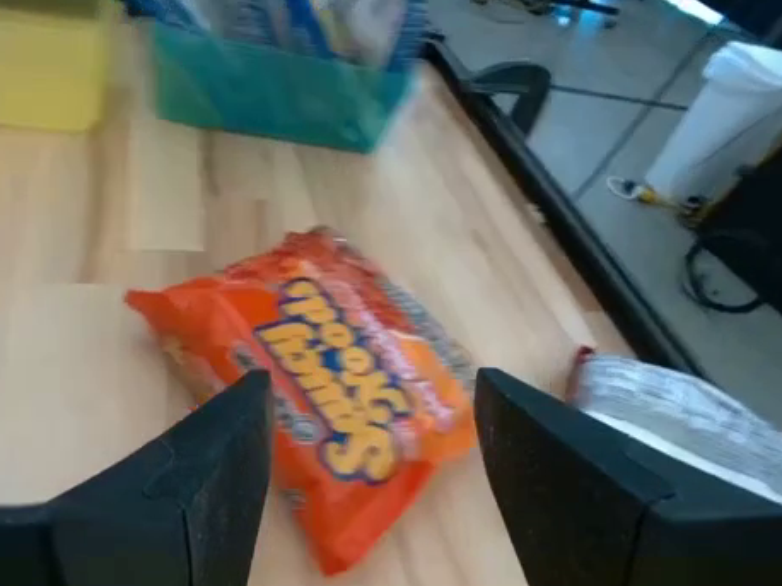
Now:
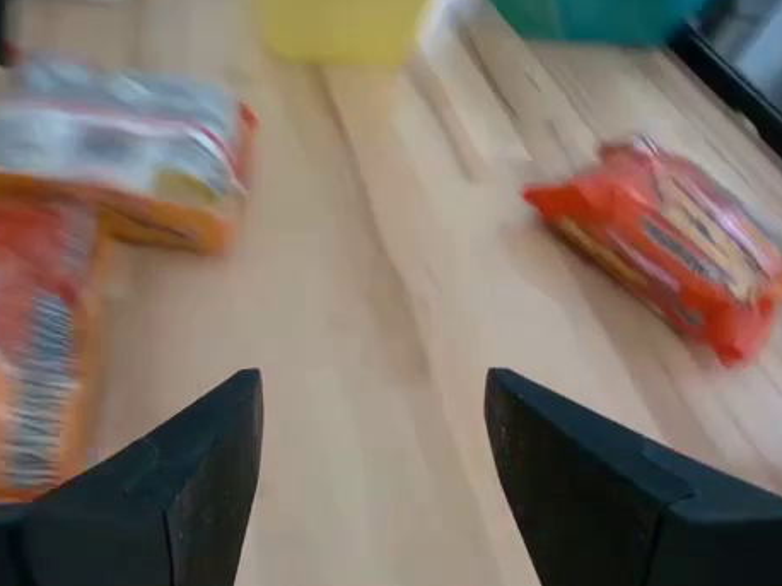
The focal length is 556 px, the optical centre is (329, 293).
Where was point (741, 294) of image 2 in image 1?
[350, 463]
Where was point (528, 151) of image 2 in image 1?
[204, 239]
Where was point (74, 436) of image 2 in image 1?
out of view
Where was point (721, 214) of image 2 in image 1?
[381, 334]
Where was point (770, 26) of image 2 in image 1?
[691, 114]
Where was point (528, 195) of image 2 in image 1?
[129, 300]
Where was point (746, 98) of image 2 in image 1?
[535, 182]
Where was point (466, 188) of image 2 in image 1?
[73, 287]
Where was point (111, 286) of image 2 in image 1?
out of view
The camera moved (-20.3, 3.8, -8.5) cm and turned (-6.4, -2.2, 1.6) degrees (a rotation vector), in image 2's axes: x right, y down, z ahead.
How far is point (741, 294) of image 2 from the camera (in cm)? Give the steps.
Match in image 1: (350, 463)
Lens distortion: small
With the camera's turn undone = (350, 463) rotated by (6.4, 2.2, -1.6) degrees = (374, 396)
Disparity in x = 374 - 741 = -367 px
Pixels from centre = 374 - 329 = 45 px
Depth = (focal length * move right - pixels from centre * move ahead) / disparity = (556 * (-20.3) - 45 * (-8.5)) / (-367) = (-11286.8 - (-382.5)) / (-367) = -10904.3 / (-367) = 29.7 cm
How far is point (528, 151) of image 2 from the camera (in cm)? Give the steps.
Match in image 1: (204, 239)
Lens distortion: small
With the camera's turn undone = (204, 239) rotated by (6.4, 2.2, -1.6) degrees = (222, 179)
Disparity in x = 222 - 528 = -306 px
Pixels from centre = 222 - 329 = -107 px
Depth = (focal length * move right - pixels from centre * move ahead) / disparity = (556 * (-20.3) - (-107) * (-8.5)) / (-306) = (-11286.8 - 909.5) / (-306) = -12196.3 / (-306) = 39.9 cm
